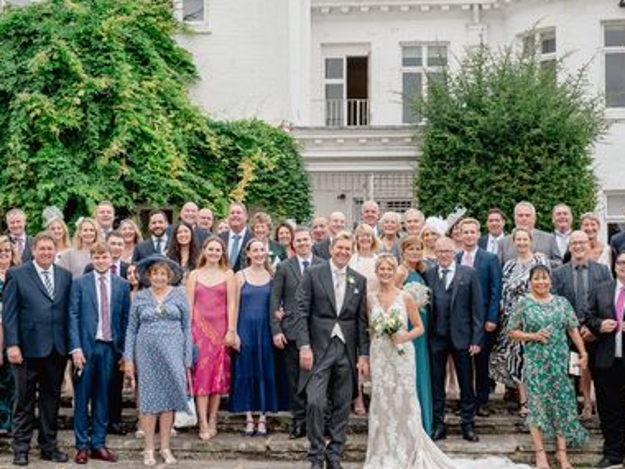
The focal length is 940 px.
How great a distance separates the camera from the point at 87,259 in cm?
977

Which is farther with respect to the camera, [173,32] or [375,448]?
[173,32]

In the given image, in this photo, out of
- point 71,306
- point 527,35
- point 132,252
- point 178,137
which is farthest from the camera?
point 527,35

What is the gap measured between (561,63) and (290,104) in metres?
6.12

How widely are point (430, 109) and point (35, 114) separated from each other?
699 centimetres

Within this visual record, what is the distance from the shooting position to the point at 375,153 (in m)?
18.0

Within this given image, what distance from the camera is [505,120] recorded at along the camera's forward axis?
1658 centimetres

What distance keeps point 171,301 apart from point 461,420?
3246 mm

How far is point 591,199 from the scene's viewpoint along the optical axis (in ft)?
55.6

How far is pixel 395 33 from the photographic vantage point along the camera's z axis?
2183 centimetres

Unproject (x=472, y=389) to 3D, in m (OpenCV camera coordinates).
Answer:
(1.62, 1.56, 9.60)

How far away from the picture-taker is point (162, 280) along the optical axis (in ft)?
29.0

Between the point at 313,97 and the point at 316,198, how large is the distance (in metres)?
4.15

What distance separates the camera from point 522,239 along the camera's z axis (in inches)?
383

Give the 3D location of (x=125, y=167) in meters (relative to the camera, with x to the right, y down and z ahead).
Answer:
(-3.04, -1.10, 15.24)

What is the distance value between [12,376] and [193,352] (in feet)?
6.33

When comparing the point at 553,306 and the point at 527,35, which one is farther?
the point at 527,35

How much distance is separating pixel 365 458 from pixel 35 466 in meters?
3.07

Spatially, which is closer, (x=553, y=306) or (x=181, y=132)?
(x=553, y=306)

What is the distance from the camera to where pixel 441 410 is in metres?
9.49

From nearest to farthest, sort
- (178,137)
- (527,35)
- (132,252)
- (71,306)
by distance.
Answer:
(71,306)
(132,252)
(178,137)
(527,35)

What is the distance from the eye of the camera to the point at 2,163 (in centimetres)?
1518

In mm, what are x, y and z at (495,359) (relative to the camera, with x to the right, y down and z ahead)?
(1934, 1316, 10049)
